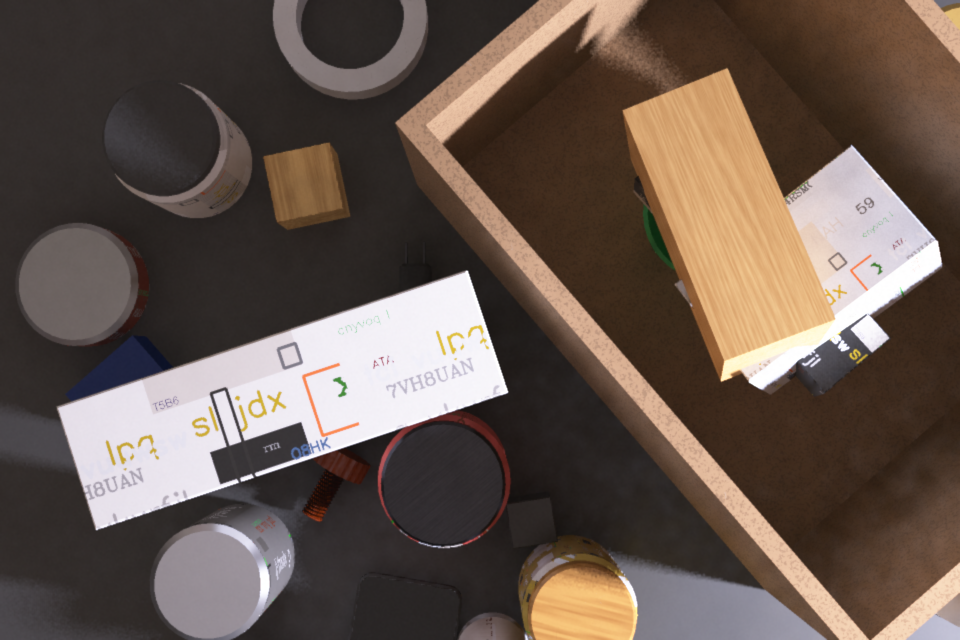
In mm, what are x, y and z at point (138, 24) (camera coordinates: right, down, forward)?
(-246, -213, 844)

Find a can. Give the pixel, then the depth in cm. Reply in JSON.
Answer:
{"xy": [222, 572], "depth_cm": 72.1}

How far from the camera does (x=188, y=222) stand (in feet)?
2.754

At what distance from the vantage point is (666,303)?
0.834 m

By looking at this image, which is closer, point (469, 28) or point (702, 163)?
point (702, 163)

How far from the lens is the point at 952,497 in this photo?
69.3 centimetres

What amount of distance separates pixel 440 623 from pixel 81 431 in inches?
15.19

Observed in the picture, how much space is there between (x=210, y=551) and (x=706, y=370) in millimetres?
362

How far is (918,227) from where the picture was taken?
25.54 inches

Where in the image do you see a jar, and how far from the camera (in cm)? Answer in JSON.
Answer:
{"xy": [575, 593], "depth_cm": 72.4}

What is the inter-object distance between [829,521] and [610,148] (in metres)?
0.304

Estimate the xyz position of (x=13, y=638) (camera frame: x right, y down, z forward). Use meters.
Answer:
(-0.330, 0.226, 0.829)

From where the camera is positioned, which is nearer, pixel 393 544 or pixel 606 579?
pixel 606 579

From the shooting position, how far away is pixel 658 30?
841mm

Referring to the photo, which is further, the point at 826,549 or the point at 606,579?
the point at 826,549

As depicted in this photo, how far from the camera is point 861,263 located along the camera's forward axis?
65.8cm

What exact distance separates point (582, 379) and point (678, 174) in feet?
0.776

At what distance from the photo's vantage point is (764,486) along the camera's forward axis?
830mm

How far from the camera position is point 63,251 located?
80.3 cm
